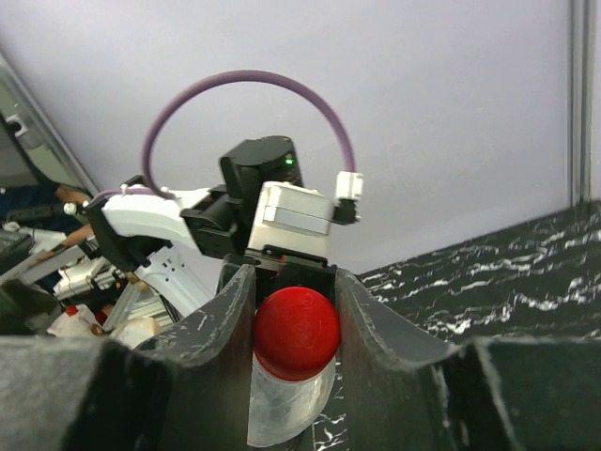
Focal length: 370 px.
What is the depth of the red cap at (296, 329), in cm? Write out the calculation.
Physical size ~ 3.1 cm
Opposite edges: (296, 287), (296, 381)
Apparent size = 381 - 287 = 94 px
Distance = focal length * physical size / apparent size = 370 * 3.1 / 94 = 12.2 cm
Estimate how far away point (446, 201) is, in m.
0.85
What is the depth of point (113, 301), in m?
1.40
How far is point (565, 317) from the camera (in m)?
0.60
